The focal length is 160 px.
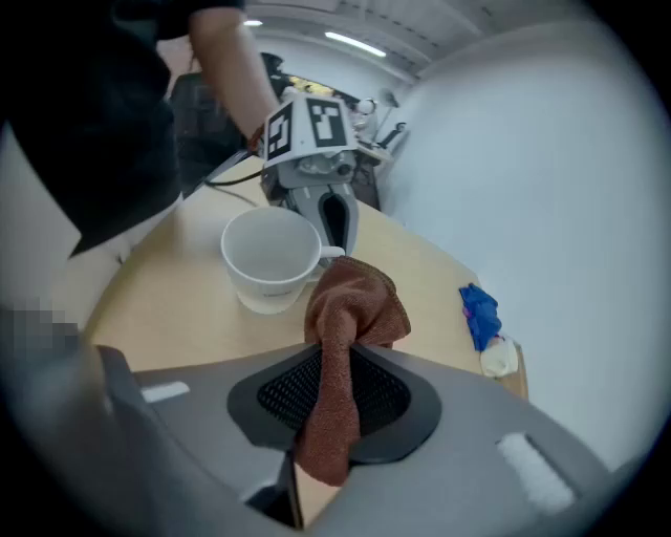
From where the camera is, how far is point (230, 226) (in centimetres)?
12.2

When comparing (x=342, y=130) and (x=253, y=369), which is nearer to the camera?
(x=253, y=369)

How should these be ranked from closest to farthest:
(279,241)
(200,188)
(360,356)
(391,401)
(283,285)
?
1. (391,401)
2. (360,356)
3. (283,285)
4. (279,241)
5. (200,188)

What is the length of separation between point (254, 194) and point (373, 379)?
345 millimetres

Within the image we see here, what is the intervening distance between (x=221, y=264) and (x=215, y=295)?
0.045 m

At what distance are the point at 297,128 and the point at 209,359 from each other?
0.249 metres

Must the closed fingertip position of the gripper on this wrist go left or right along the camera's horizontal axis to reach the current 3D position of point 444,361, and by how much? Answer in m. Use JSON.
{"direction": "right", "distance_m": 0.222}

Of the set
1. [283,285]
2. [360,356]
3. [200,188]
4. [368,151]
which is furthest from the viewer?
[368,151]

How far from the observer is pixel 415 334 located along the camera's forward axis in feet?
0.859

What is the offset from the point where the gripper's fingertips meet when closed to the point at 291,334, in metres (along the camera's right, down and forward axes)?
(-0.048, 0.031, 0.077)

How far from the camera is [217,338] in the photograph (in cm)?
14.7

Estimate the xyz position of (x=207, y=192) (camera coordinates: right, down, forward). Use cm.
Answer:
(-24.9, -14.2, 23.7)

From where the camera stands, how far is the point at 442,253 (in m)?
0.507

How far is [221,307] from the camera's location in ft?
0.542

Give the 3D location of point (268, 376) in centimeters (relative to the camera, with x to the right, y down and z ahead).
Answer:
(-3.2, 5.2, 6.3)

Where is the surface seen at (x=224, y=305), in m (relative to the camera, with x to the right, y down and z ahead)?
(-0.138, 0.049, 0.169)

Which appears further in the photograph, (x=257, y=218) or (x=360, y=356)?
(x=257, y=218)

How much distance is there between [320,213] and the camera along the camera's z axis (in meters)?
0.177

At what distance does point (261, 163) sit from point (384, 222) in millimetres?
368

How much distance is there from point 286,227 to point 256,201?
168 millimetres

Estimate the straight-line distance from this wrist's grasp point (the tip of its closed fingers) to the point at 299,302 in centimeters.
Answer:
11.2

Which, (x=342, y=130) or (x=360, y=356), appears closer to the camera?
(x=360, y=356)

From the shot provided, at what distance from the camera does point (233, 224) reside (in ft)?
0.413

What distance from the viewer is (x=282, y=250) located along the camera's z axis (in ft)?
0.595

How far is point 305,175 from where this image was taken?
0.517 ft

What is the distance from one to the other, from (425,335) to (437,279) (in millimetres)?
197

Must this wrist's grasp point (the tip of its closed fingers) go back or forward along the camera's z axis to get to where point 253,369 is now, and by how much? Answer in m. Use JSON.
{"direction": "back", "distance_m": 0.041}
